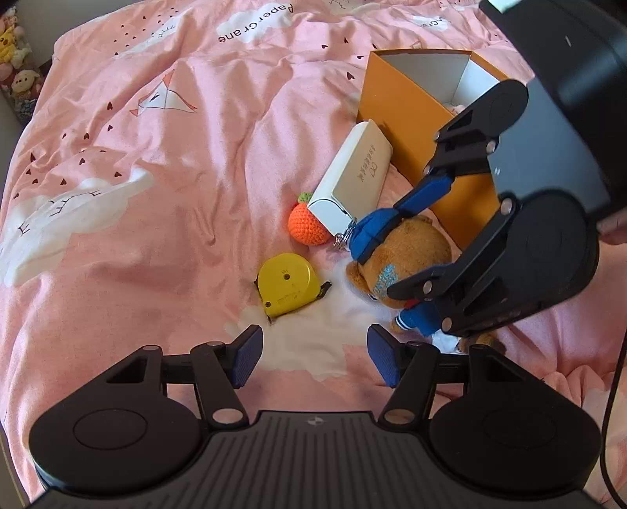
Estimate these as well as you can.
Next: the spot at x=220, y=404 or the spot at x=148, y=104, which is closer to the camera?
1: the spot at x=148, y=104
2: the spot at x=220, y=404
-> 2
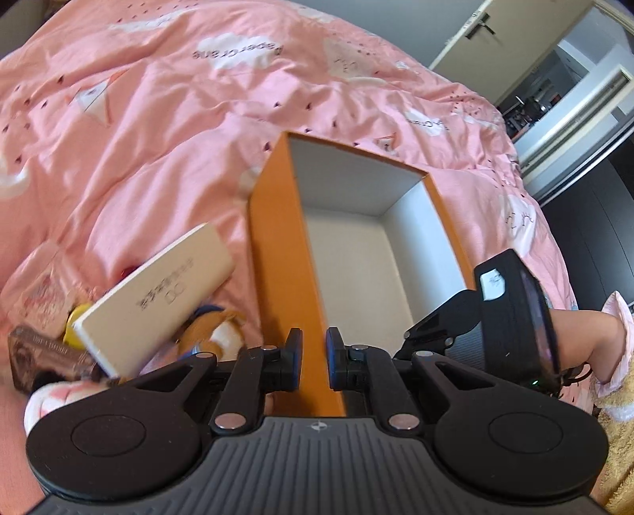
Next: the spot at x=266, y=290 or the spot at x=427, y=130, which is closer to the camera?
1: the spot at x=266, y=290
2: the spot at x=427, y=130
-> 1
